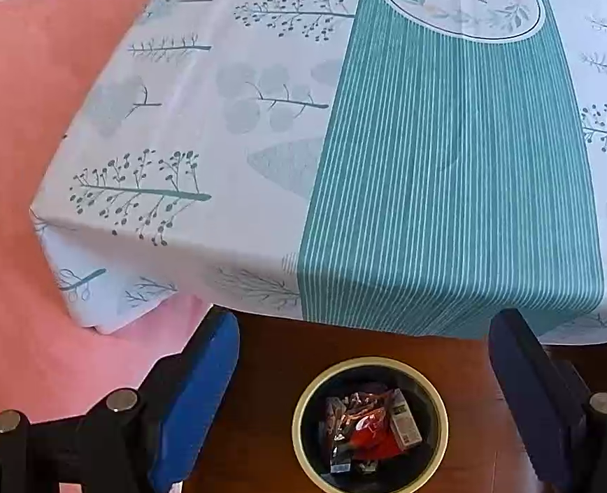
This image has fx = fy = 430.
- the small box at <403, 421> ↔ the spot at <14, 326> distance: 25 inches
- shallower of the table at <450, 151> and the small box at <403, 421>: The table
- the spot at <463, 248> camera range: 11 inches
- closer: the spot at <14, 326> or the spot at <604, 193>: The spot at <604, 193>
